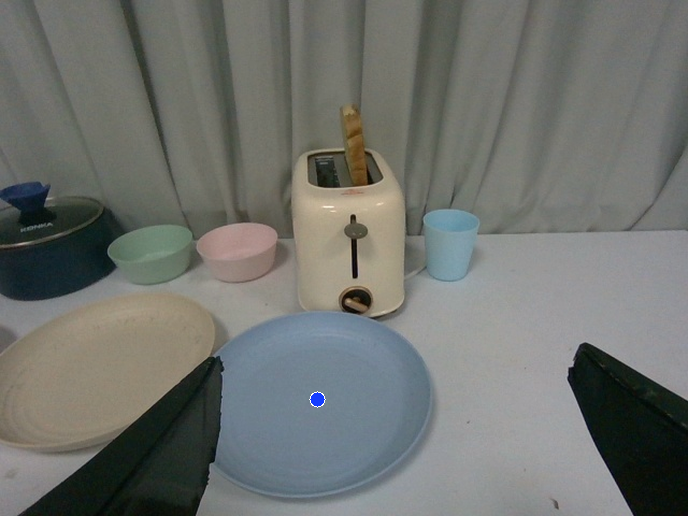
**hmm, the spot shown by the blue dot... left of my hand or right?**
left

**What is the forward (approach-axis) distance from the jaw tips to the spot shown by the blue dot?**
0.220 m

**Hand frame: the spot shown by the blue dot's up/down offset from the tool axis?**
0.256 m down

